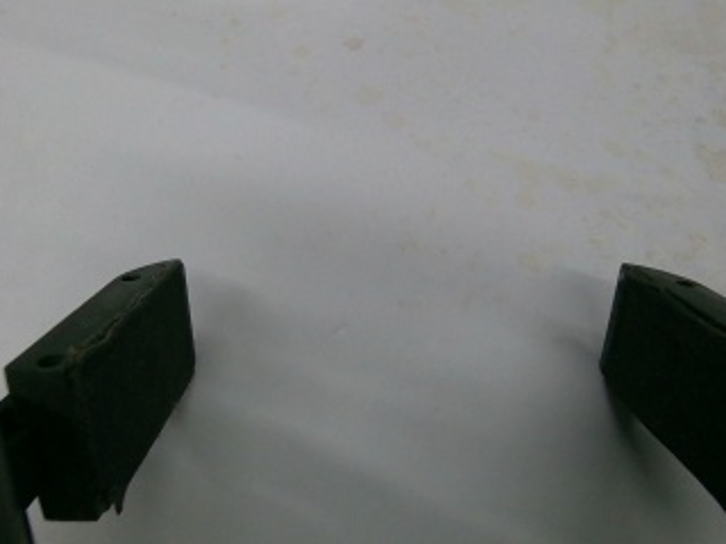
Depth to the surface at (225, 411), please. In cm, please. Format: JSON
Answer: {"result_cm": 9.5}
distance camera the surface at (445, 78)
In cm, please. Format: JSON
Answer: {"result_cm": 13.7}
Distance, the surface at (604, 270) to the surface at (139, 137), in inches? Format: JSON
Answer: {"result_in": 4.6}
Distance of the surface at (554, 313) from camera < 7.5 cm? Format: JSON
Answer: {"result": false}
